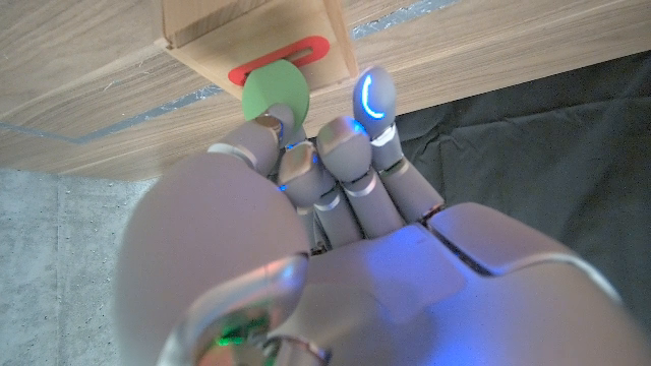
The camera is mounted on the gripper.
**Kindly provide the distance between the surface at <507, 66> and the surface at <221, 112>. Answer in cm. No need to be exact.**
47

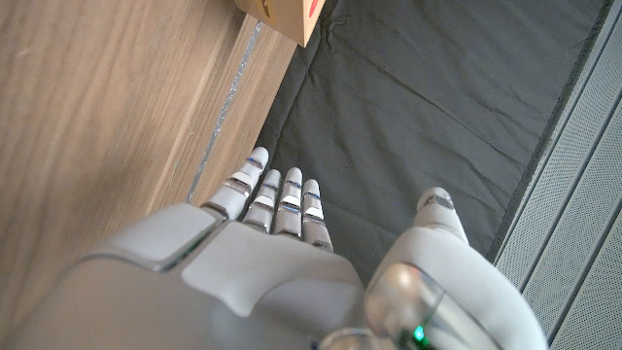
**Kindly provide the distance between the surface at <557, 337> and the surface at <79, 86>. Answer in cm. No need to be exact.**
170

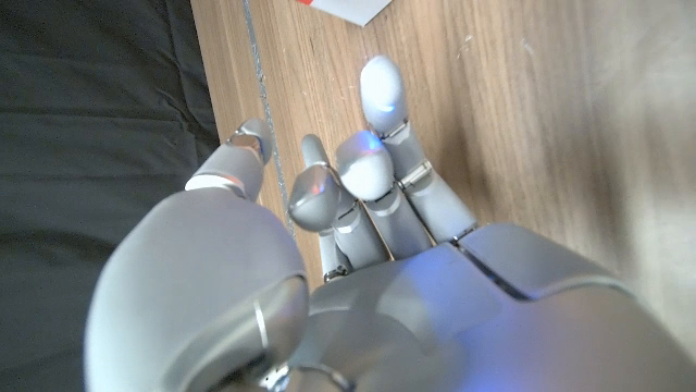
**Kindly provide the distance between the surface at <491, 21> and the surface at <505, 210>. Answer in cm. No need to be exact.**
11

